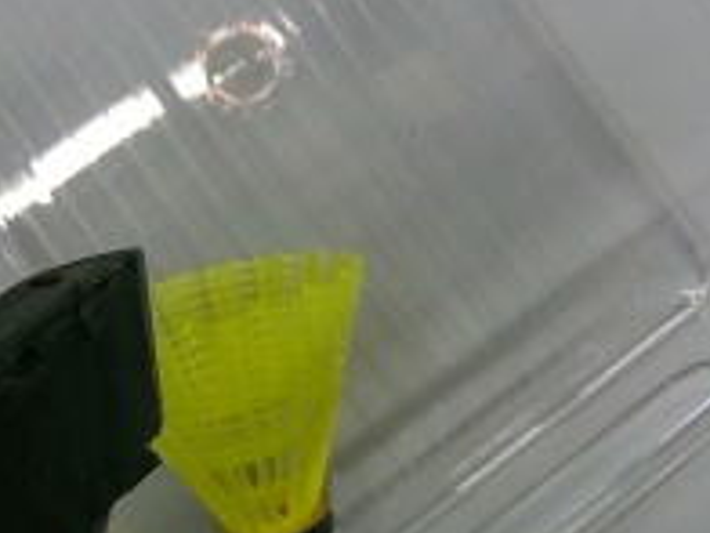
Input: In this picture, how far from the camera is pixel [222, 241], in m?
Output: 0.21 meters.
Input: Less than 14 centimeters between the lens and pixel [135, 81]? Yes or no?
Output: No.
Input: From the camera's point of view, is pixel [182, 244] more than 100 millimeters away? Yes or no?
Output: Yes.
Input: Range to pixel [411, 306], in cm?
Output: 21 centimeters.
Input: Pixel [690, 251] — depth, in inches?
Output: 8 inches.
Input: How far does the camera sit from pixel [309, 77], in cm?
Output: 21 centimeters.
